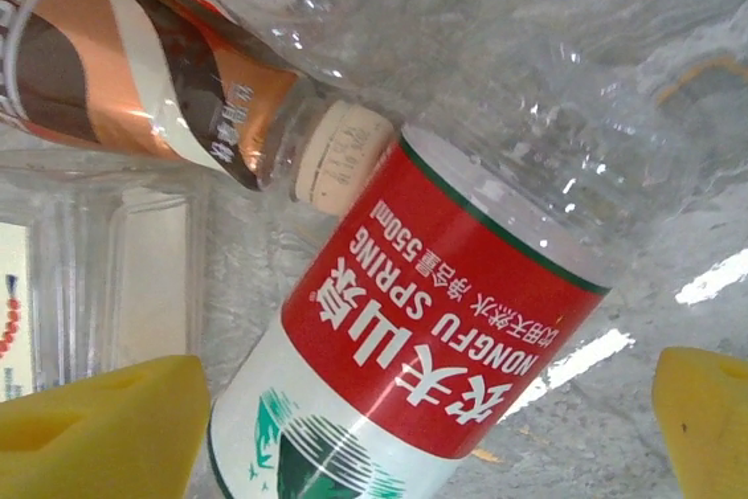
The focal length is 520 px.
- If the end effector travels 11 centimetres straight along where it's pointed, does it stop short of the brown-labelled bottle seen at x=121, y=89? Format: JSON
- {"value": false}
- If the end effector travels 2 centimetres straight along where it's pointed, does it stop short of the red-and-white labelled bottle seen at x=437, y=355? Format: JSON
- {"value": false}
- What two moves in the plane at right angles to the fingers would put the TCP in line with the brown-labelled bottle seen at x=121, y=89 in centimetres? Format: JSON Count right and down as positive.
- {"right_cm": -7.7, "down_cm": -3.8}
